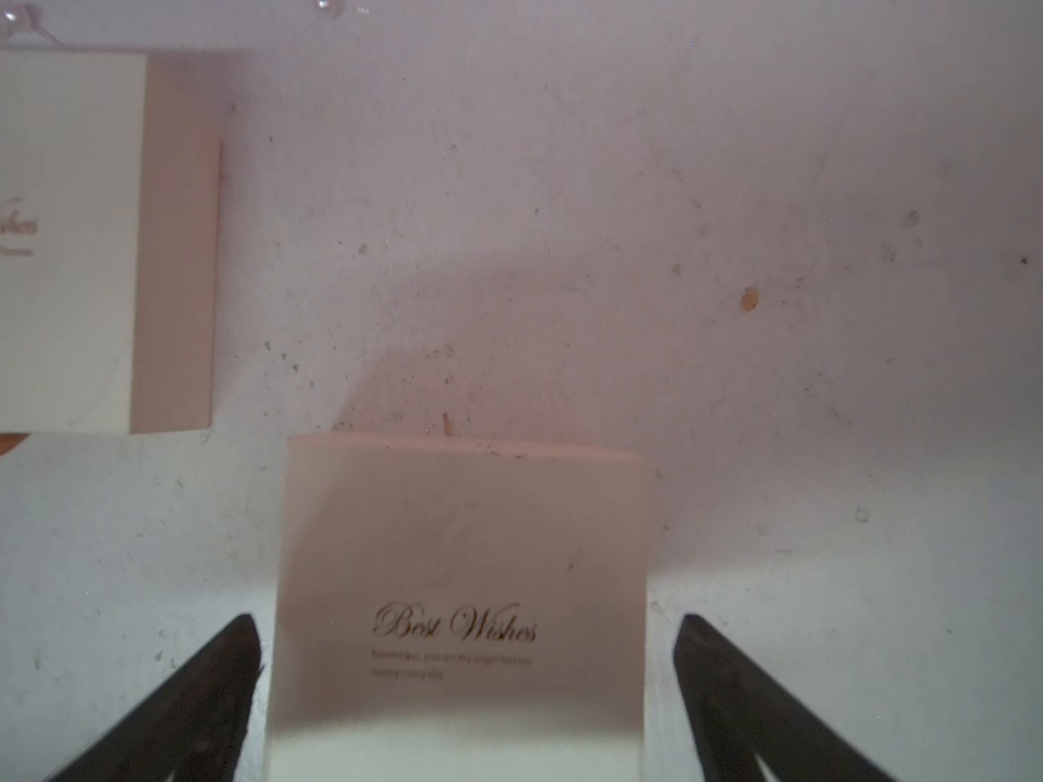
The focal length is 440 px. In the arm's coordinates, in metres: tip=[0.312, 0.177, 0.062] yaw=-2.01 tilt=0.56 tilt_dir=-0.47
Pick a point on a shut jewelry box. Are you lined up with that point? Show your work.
Shut jewelry box: pixel (461, 590)
Spot straight below the gripper: (469, 617)
Error right in the image: about -0.002 m
Error up in the image: about 0.006 m
Image right, in the arm's axes = (cos(yaw), sin(yaw)) = (cos(-2.01), sin(-2.01)) = (-0.425, -0.905)
Image up, in the arm's axes = (-sin(yaw), cos(yaw)) = (0.905, -0.425)
Move = error right * image right + error up * image up = -0.002 * (-0.425, -0.905) + 0.006 * (0.905, -0.425) = (0.006, -0.001) m
Target = tip + move = (0.312, 0.177) + (0.006, -0.001) = (0.318, 0.176) m
Length of the move = sqrt(0.006^2 + (-0.001)^2) = 0.006 m
Lined up (within 0.02 m)? 0.006 < 0.02, so yes
